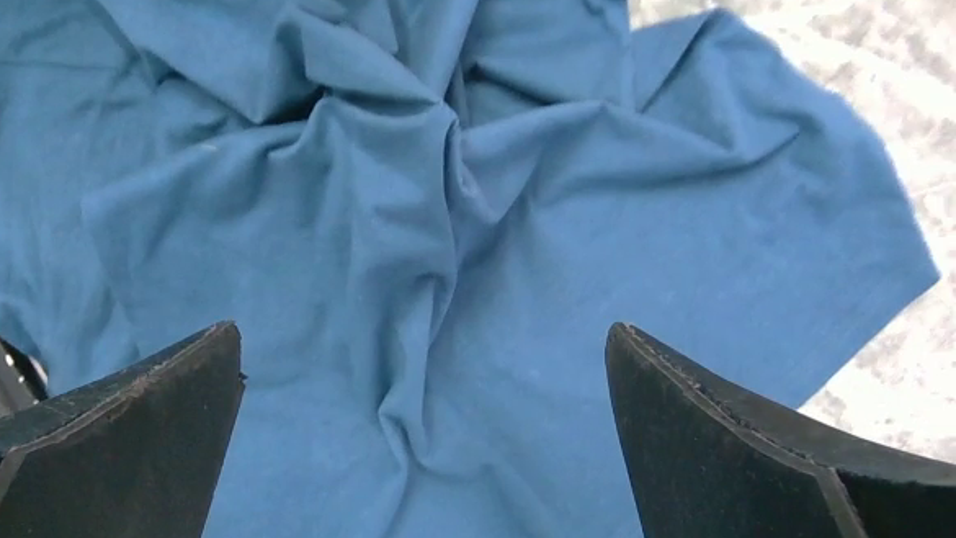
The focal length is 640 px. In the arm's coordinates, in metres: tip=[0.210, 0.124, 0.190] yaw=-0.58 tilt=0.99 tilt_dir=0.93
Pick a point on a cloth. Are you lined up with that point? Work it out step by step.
Cloth: at (355, 115)
Spot straight below the gripper: (407, 334)
Gap right in the picture ~ -0.022 m
Gap up in the picture ~ 0.083 m
Picture right, in the arm's axes = (cos(yaw), sin(yaw)) = (cos(-0.58), sin(-0.58)) = (0.836, -0.548)
Picture up, in the arm's axes = (-sin(yaw), cos(yaw)) = (0.548, 0.836)
Move = gap right * picture right + gap up * picture up = -0.022 * (0.836, -0.548) + 0.083 * (0.548, 0.836) = (0.027, 0.081) m
Target = tip + move = (0.210, 0.124) + (0.027, 0.081) = (0.237, 0.205) m
Length of the move = sqrt(0.027**2 + 0.081**2) = 0.085 m
Lined up (within 0.02 m)? 0.085 >= 0.02, so no
